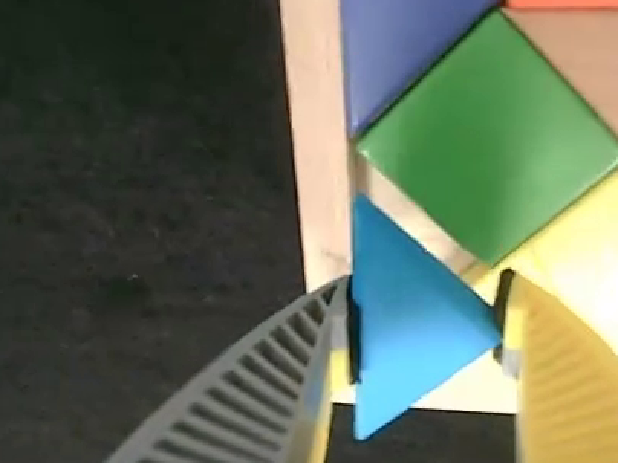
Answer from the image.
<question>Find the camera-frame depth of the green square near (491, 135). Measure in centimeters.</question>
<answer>12.5</answer>
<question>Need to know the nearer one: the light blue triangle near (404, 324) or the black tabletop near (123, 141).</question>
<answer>light blue triangle</answer>
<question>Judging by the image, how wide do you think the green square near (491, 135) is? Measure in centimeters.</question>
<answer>3.6</answer>
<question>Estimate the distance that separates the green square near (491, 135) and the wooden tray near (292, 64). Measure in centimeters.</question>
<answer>3.8</answer>
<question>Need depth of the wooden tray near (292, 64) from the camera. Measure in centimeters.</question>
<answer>12.4</answer>
